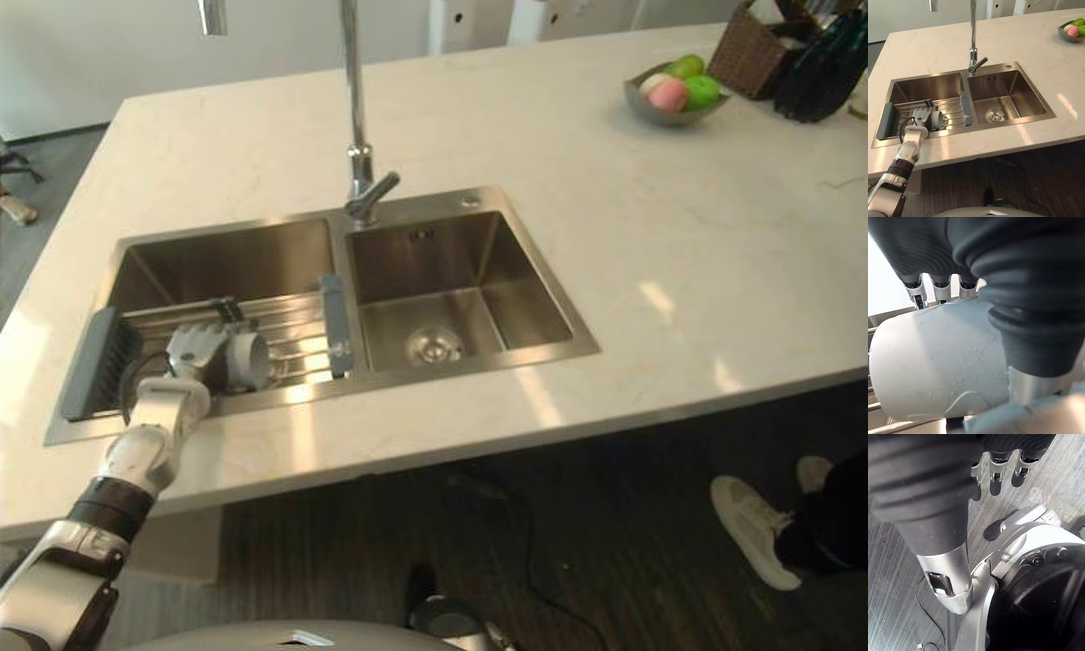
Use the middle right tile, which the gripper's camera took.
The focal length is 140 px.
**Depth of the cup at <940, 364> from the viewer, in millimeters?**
Roughly 72 mm from the viewpoint.

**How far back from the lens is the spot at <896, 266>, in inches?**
The depth is 3.3 in.

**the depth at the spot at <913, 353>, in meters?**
0.074 m or so.

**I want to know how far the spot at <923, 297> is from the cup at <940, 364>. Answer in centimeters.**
Best guess: 8.3 cm.

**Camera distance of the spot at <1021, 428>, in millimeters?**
75 mm.

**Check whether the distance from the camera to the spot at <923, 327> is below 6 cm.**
no

